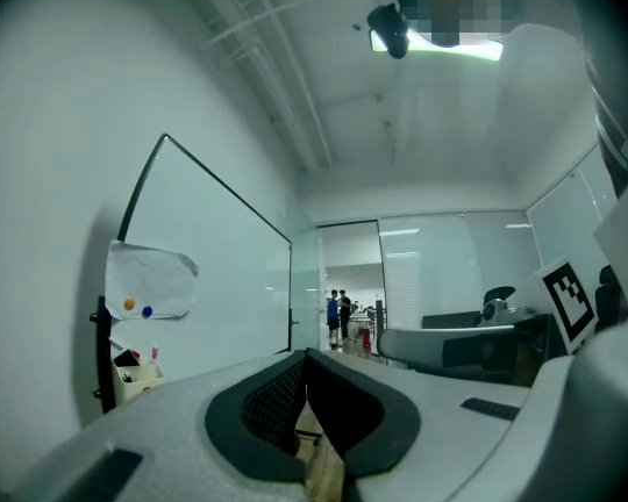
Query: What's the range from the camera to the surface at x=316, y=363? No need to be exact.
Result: 4 inches
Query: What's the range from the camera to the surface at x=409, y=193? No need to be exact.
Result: 99 inches
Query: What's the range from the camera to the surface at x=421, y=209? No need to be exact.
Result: 94 inches
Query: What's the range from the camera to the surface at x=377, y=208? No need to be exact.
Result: 102 inches
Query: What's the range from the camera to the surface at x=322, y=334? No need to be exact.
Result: 95 inches
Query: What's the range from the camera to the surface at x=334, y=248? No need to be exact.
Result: 116 inches
